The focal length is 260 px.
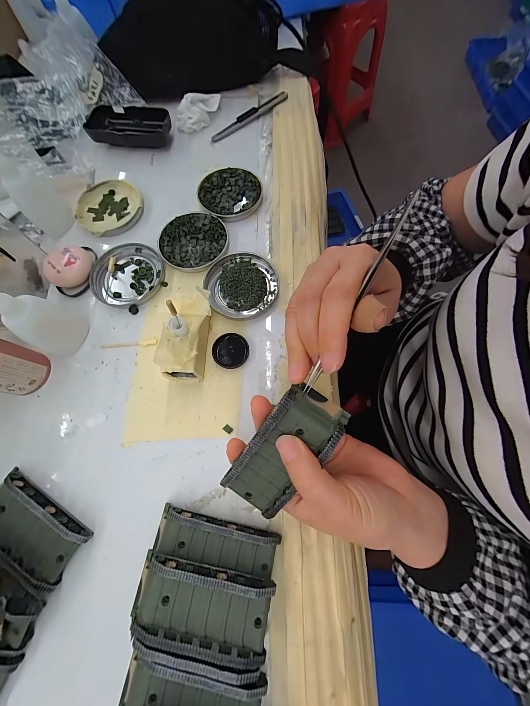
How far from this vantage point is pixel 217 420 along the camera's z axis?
0.243m

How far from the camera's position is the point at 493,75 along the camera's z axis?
5.026ft

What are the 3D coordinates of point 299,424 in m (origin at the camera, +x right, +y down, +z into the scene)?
(0.022, 0.046, 0.165)

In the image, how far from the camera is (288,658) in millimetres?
186

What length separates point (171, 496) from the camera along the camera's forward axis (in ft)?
0.738

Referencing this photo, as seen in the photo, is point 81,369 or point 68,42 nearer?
point 81,369

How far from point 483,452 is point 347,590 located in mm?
146

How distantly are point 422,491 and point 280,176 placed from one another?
364 mm

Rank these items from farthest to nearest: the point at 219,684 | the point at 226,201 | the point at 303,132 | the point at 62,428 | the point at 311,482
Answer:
the point at 303,132, the point at 226,201, the point at 62,428, the point at 219,684, the point at 311,482

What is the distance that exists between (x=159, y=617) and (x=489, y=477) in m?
0.251

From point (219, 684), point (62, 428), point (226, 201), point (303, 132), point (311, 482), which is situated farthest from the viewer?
point (303, 132)

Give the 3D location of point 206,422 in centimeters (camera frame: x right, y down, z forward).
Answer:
(-5.4, 6.5, 24.3)

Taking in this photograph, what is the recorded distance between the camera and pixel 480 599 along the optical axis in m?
0.177

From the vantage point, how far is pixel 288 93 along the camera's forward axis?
378mm

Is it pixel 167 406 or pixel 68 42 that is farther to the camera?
pixel 68 42

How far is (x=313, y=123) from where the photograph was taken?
37.2 centimetres

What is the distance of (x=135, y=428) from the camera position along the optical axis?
0.243m

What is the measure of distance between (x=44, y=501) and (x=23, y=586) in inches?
2.18

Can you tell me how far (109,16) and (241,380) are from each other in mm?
576

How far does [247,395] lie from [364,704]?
22.8 centimetres

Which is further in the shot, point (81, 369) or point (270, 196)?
point (270, 196)

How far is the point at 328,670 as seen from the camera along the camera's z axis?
18.1 cm

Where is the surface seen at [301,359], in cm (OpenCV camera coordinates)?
(2.4, 0.5, 16.9)
